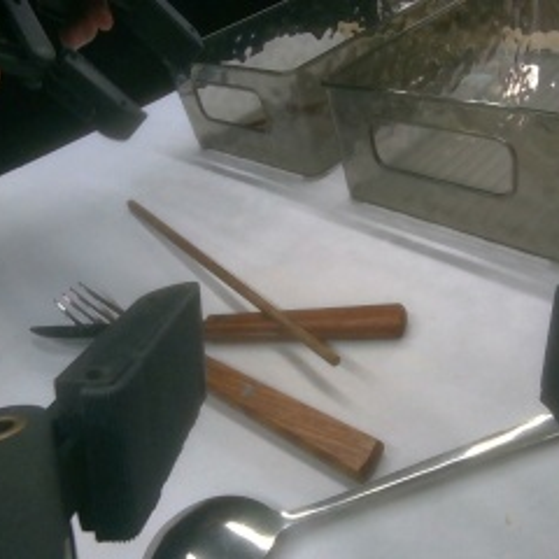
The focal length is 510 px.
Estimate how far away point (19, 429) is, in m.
0.06
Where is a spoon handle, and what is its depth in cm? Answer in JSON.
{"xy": [539, 429], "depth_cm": 18.3}
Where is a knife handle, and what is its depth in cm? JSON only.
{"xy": [341, 446], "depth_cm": 18.4}
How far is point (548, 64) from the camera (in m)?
0.42
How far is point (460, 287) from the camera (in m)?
0.25
